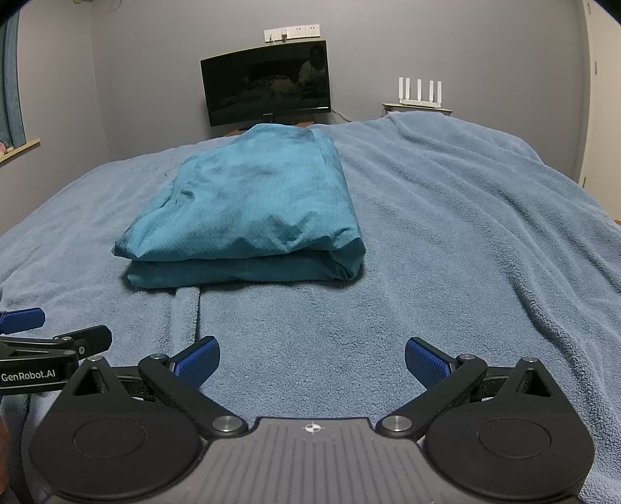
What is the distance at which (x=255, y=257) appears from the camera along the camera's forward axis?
0.31 m

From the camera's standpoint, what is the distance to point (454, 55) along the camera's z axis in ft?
4.45

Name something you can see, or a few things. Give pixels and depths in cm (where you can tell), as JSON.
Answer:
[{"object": "dark curved monitor", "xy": [267, 88], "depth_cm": 153.6}, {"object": "white router", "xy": [419, 91], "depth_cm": 156.7}, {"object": "blue curtain", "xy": [10, 81]}]

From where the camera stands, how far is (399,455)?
4.7cm

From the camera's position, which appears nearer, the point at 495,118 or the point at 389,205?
the point at 389,205

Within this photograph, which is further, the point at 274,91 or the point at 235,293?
the point at 274,91

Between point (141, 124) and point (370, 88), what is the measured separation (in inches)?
71.83

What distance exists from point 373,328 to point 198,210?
0.24m

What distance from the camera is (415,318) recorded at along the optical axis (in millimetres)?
261

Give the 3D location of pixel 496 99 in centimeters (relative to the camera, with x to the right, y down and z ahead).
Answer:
(136.9, -130.1, 148.1)

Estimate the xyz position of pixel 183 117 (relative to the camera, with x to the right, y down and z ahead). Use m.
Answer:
(-0.992, -1.207, 1.784)

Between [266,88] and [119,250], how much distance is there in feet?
5.62

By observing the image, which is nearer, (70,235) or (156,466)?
(156,466)

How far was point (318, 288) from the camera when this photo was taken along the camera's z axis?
31.3 cm

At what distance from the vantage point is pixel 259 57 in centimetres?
140.1

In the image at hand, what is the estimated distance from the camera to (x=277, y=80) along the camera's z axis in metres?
1.50

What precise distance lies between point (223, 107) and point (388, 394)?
1.98 meters

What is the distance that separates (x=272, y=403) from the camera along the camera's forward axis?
203 millimetres
